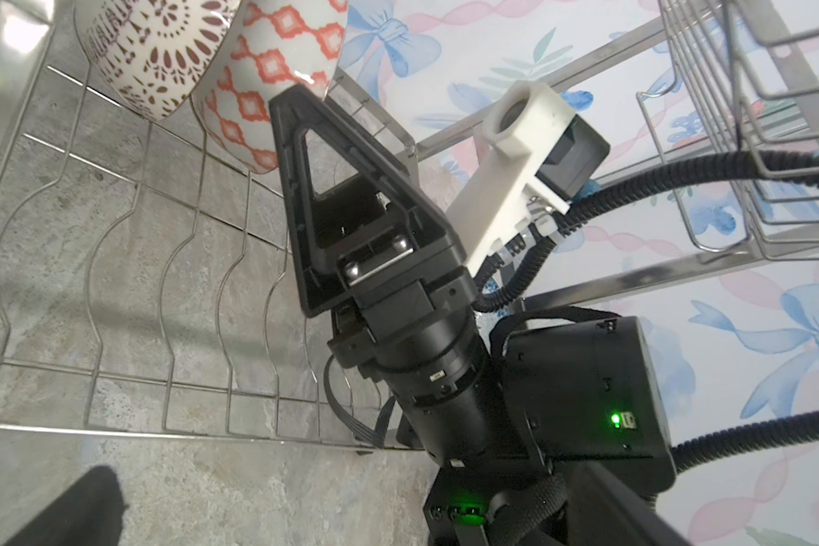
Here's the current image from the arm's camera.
Q: From the camera's own point of view, is the orange-red lattice bowl @ [275, 48] toward its right or left?
A: left
Q: Which side edge of the frame is the orange-red lattice bowl @ [275, 48] closest to: left or right?
A: left
